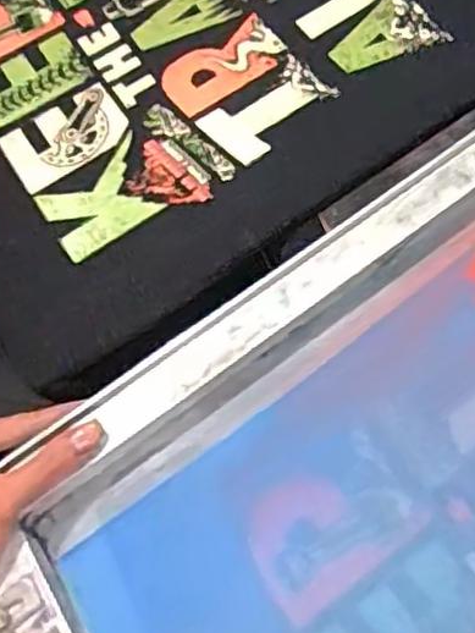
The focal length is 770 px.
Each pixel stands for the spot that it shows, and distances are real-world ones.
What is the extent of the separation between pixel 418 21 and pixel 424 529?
39.1 centimetres

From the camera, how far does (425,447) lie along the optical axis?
0.491 metres

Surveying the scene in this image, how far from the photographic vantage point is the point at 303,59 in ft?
1.981

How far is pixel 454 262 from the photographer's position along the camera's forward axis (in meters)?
0.526

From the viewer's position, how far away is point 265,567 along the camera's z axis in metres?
0.480

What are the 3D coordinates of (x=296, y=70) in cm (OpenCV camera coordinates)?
(4.7, -19.9, 60.0)

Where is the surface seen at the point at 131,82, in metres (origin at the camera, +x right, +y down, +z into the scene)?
(-0.087, -0.191, 0.613)

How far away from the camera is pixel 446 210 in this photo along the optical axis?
0.531 m

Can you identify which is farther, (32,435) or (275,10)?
(275,10)

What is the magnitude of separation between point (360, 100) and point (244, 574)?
346 mm

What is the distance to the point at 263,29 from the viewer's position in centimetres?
61.5

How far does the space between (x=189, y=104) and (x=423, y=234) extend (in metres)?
0.213

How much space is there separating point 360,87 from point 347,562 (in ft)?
1.128

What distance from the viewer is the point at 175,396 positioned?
1.648 ft

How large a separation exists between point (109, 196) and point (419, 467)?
0.293m

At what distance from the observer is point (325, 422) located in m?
0.501

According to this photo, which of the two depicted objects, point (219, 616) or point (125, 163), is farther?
point (125, 163)

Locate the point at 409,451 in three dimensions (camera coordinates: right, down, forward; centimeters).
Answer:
(10.7, 8.1, 49.2)

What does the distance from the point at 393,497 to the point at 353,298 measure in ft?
0.417

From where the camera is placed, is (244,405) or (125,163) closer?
(244,405)

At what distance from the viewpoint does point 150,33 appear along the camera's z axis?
2.066 ft
